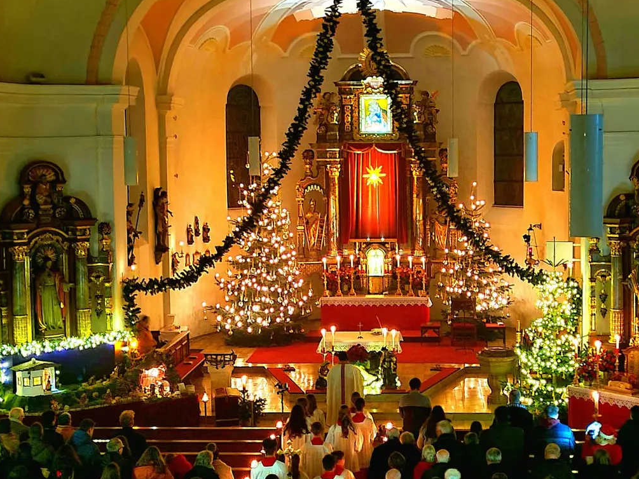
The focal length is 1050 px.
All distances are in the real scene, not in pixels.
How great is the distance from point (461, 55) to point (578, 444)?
16282mm

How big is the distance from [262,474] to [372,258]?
600 inches

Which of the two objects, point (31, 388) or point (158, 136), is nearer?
point (31, 388)

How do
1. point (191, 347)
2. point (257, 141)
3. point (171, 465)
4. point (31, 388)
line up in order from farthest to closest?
point (191, 347) > point (257, 141) > point (31, 388) > point (171, 465)

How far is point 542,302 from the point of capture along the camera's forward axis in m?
17.9

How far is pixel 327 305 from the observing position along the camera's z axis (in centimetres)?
2393

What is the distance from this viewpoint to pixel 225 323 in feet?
74.3

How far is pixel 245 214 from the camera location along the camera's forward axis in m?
24.2

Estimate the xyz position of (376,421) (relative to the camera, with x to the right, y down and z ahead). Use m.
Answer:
(0.90, 2.88, 16.59)

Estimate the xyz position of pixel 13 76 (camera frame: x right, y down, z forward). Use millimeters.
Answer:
(-4659, -2487, 16308)

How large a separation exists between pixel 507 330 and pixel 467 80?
614 cm

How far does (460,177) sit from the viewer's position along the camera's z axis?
2546 cm

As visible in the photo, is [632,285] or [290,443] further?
[632,285]

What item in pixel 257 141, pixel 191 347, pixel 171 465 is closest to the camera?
pixel 171 465

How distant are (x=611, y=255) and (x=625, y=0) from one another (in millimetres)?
3762

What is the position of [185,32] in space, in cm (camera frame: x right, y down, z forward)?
(-257, -397, 2037)

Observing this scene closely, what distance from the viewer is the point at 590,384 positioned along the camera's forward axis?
579 inches

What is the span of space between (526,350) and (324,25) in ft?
21.7

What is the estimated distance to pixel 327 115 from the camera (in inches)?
987

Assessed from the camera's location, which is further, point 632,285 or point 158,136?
point 158,136

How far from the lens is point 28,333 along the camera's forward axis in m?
16.1

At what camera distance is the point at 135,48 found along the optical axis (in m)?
18.9

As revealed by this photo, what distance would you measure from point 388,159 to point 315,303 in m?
3.97
